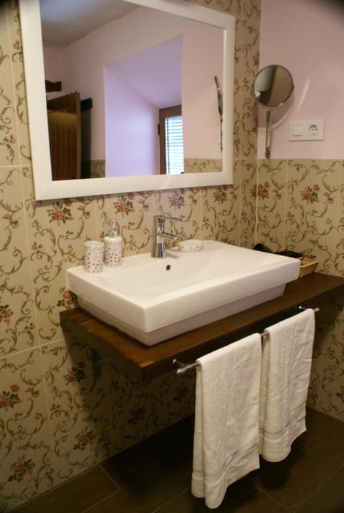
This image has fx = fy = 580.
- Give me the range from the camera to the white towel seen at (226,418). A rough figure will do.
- 1.7 meters
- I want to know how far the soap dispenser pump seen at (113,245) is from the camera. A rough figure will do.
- 1.9 meters
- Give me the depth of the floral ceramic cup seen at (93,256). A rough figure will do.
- 1.8 meters
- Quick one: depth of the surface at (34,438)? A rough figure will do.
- 1.9 meters
